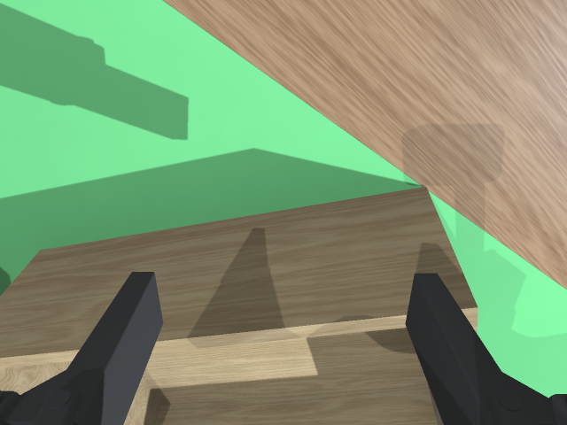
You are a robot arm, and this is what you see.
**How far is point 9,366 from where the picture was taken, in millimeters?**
197 mm.

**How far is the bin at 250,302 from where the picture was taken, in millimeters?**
183 mm.

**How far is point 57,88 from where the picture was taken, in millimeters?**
205 mm.

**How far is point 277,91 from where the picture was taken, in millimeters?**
198 mm.

